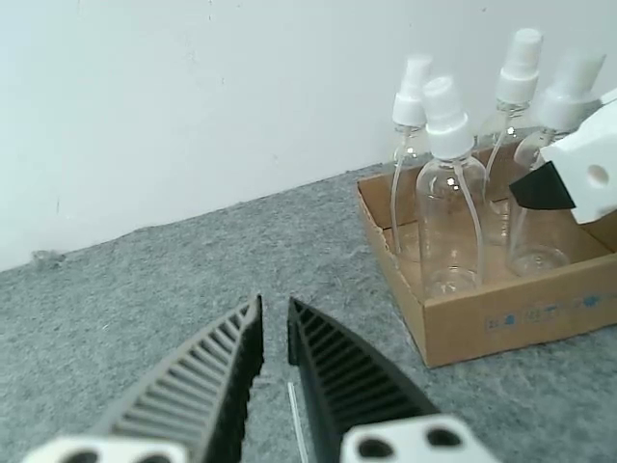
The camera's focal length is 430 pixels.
> What's the front-to-back distance from the box @ (501,313) to pixel (565,40), relative to the camera?
A. 14.0cm B. 23.9cm
B
> What's the front-to-back distance from pixel (328,349) to pixel (173,62), relative to the camera?
A. 56.6cm B. 15.9cm C. 30.0cm
C
> What's the front-to-back distance from pixel (489,289) to pixel (215,81), relative to the camera?
A. 9.4cm B. 19.4cm C. 13.5cm D. 27.9cm
B
> What's the front-to-back distance from pixel (578,315) to pixel (298,56), relative to the camera?
A. 35.7cm B. 70.0cm C. 18.2cm
C
> Estimate the real-world distance between the box @ (501,313) and pixel (565,40).
A. 39.0cm B. 57.3cm
A
